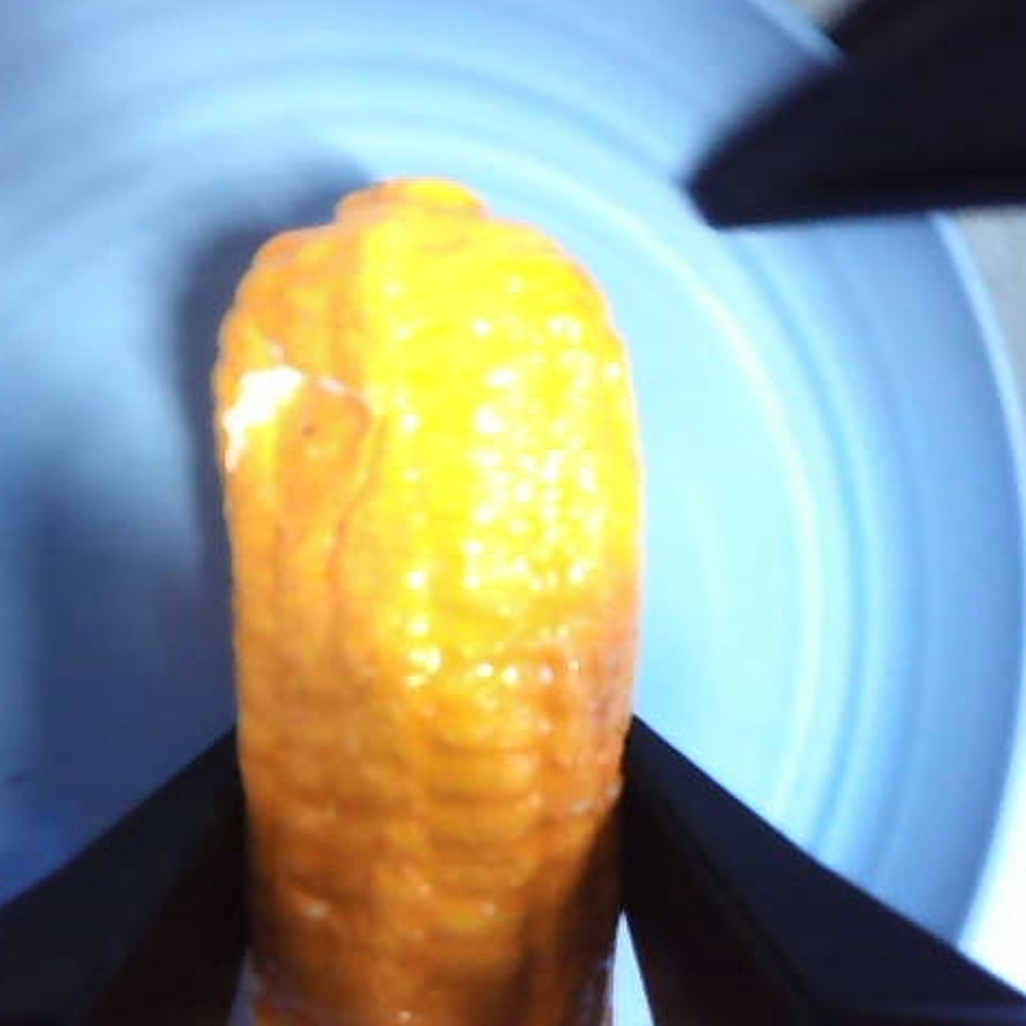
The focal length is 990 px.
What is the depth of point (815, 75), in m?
0.145
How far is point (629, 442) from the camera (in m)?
0.103
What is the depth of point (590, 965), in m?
0.100
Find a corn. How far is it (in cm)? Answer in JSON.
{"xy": [424, 634], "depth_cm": 8.8}
